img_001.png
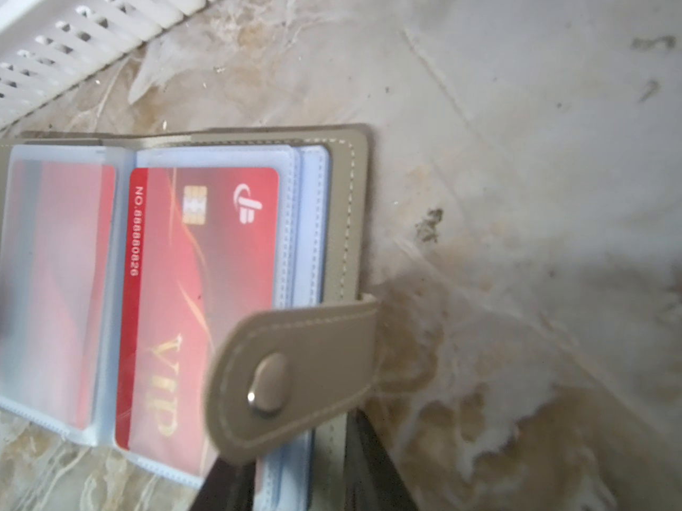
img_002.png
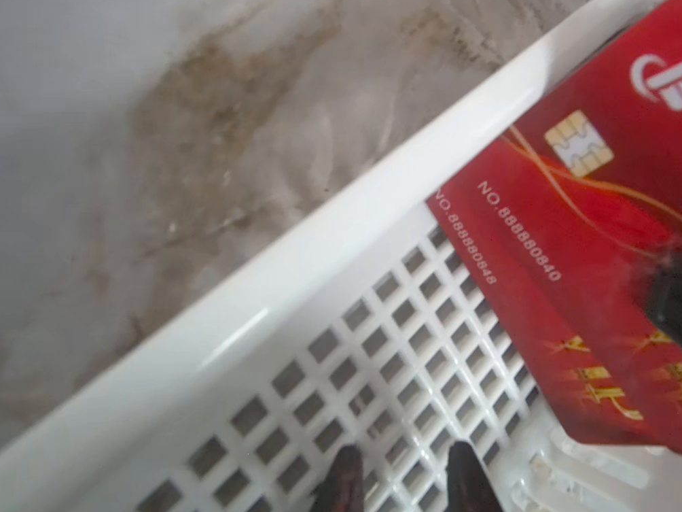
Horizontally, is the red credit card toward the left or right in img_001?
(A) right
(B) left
B
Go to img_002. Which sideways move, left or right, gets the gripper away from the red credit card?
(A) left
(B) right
A
